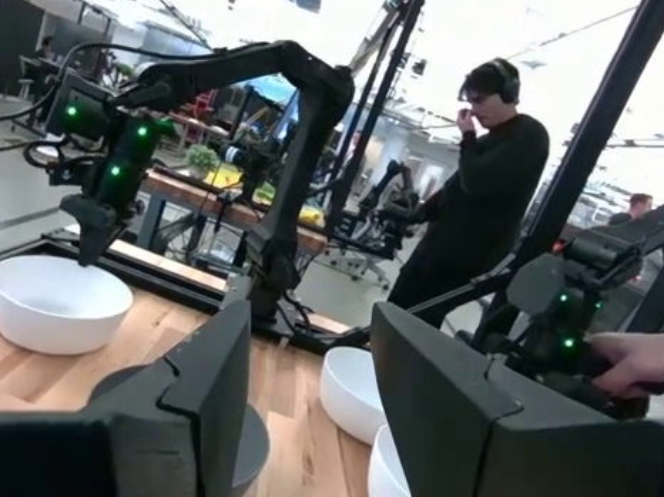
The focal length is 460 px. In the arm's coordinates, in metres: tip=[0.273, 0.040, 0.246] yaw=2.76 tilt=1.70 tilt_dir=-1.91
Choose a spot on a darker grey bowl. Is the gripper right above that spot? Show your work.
Darker grey bowl: at (255, 440)
Spot straight below the gripper: below the picture
Offset right in the picture ~ 0.044 m
Offset up in the picture ~ 0.254 m
Picture right, in the arm's axes = (cos(yaw), sin(yaw)) = (cos(2.76), sin(2.76)) = (-0.928, 0.372)
Picture up, in the arm's axes = (-sin(yaw), cos(yaw)) = (-0.372, -0.928)
Move = offset right * picture right + offset up * picture up = 0.044 * (-0.928, 0.372) + 0.254 * (-0.372, -0.928) = (-0.135, -0.219) m
New position = tip + move = (0.273, 0.040) + (-0.135, -0.219) = (0.138, -0.179) m
Length of the move = sqrt((-0.135)**2 + (-0.219)**2) = 0.257 m
Lined up (within 0.02 m)? 0.257 >= 0.02, so no
